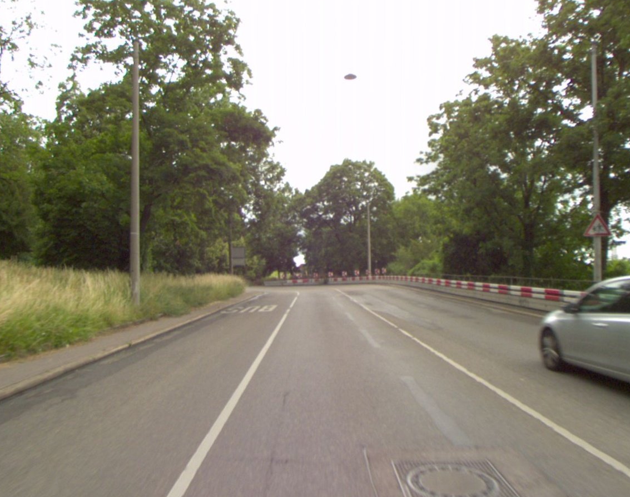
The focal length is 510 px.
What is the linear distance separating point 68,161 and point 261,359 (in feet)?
52.0

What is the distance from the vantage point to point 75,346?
37.4 ft

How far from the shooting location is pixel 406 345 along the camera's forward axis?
11573 millimetres

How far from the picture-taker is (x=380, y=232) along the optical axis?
67.6 m

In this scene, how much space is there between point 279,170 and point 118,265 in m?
16.5

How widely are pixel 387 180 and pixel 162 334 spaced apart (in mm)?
53340

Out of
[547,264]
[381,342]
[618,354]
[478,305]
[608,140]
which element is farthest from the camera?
[547,264]

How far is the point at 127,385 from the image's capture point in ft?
26.3

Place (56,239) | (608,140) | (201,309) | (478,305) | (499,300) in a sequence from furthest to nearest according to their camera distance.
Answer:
(56,239)
(201,309)
(478,305)
(499,300)
(608,140)

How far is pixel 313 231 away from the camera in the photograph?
227 ft

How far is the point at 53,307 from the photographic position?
1114 cm

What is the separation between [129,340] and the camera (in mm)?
12922

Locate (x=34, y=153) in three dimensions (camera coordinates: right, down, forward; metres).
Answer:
(-11.92, -4.01, 21.61)

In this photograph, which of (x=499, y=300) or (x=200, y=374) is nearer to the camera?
(x=200, y=374)

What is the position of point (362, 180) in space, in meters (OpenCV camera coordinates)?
(5.89, -8.46, 64.15)

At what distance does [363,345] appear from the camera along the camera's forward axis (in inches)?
454

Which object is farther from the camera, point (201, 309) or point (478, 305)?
point (201, 309)

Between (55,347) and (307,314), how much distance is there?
9867 mm

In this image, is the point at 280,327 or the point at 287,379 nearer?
the point at 287,379

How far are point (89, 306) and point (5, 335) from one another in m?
4.02

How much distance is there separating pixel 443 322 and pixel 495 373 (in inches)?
324

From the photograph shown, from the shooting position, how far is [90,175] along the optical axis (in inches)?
910

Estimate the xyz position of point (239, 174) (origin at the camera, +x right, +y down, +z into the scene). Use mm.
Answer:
(-3461, -3326, 23217)
